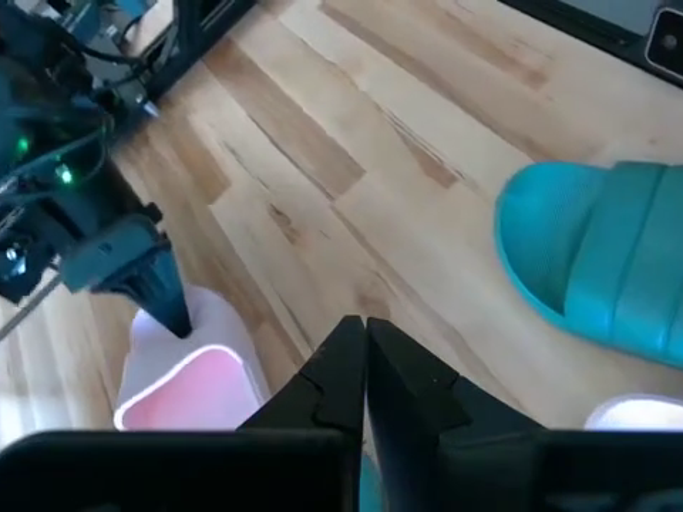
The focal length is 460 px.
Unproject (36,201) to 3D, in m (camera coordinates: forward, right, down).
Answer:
(0.256, -0.174, -0.031)

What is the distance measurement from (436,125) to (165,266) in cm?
23.3

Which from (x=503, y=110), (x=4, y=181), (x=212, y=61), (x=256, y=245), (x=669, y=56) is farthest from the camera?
(x=212, y=61)

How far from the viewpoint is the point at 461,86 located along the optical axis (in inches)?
14.80

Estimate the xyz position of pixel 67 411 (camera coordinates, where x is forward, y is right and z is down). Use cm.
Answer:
(42.1, -25.8, 14.6)

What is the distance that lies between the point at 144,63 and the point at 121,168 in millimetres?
133

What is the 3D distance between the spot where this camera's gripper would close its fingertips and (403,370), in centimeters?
3.4

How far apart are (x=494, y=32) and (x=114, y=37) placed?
1.665 ft

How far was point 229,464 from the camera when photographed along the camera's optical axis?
0.03m

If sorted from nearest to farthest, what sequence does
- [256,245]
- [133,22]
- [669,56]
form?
[669,56], [256,245], [133,22]

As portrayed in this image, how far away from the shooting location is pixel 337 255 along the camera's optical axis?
364mm

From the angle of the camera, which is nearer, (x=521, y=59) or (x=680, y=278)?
(x=680, y=278)

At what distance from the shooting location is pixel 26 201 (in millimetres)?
252

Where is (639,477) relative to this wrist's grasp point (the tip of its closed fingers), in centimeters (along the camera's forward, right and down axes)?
(-7.3, 1.6, -0.3)

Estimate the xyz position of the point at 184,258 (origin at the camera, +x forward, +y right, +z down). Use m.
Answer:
(0.433, -0.149, 0.002)

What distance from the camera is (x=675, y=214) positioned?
22.5 cm

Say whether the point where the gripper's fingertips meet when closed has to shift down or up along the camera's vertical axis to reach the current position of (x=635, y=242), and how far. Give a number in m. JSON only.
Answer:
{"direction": "up", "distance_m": 0.027}

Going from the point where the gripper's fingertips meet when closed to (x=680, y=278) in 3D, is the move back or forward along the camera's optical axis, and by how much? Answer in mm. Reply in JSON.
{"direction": "forward", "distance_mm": 105}

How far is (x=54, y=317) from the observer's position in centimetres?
47.8

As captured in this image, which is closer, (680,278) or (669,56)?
(680,278)

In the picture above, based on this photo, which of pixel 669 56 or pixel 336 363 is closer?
pixel 336 363

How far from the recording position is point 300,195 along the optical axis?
403 millimetres

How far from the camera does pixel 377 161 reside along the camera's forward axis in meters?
0.38

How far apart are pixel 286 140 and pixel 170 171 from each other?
0.474 feet

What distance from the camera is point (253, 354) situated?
34.5 centimetres

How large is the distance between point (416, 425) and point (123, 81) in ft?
1.91

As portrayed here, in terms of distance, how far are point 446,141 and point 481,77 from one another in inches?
2.45
